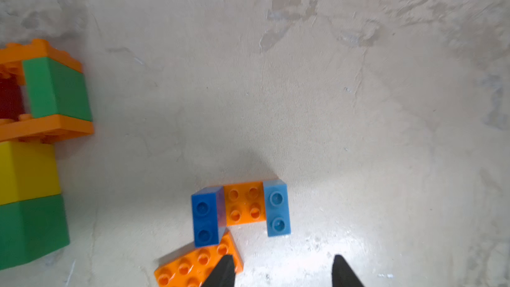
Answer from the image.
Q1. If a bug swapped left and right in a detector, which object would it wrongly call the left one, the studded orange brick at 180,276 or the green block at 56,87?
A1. the studded orange brick

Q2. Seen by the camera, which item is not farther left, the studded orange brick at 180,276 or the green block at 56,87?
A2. the studded orange brick

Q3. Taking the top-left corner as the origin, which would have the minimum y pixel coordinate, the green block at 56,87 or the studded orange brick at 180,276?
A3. the green block

